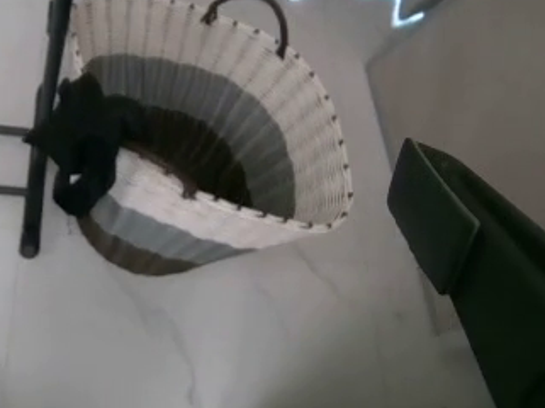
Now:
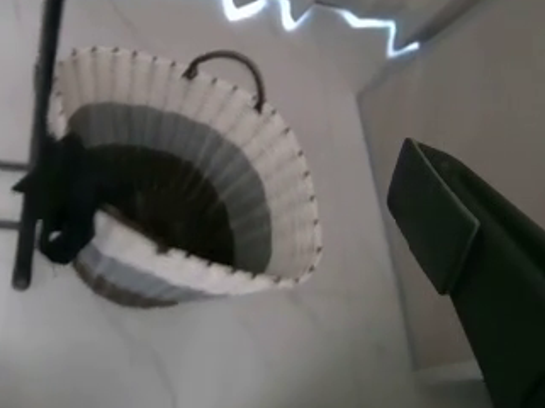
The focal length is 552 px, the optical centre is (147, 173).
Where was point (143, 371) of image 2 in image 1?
[159, 341]
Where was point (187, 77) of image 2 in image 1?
[206, 22]
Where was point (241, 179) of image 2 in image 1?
[260, 134]
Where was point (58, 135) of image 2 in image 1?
[74, 75]
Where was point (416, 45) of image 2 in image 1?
[421, 14]
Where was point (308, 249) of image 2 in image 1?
[337, 196]
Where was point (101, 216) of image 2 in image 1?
[123, 157]
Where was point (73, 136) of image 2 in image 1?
[91, 77]
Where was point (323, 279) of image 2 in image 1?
[345, 242]
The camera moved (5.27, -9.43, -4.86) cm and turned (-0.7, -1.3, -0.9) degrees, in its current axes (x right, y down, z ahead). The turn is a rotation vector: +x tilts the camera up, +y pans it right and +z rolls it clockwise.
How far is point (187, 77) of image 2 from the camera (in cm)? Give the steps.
In image 1: (206, 22)
Lens distortion: small
Corrected for the turn = (206, 22) rotated by (0.7, 1.3, 0.9) degrees = (221, 15)
Shift in y = 15 - 77 = -62 px
Pixels from centre = 15 - 173 = -158 px
Depth = (focal length * move down - pixels from centre * move ahead) / shift = (552 * (-9.43) - (-158) * (-4.86)) / (-62) = (-5205.36 - 767.88) / (-62) = -5973.24 / (-62) = 96.3 cm
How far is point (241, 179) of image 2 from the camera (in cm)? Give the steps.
In image 1: (260, 134)
Lens distortion: small
Corrected for the turn = (260, 134) rotated by (0.7, 1.3, 0.9) degrees = (274, 129)
Shift in y = 129 - 179 = -50 px
Pixels from centre = 129 - 173 = -44 px
Depth = (focal length * move down - pixels from centre * move ahead) / shift = (552 * (-9.43) - (-44) * (-4.86)) / (-50) = (-5205.36 - 213.84) / (-50) = -5419.2 / (-50) = 108.4 cm
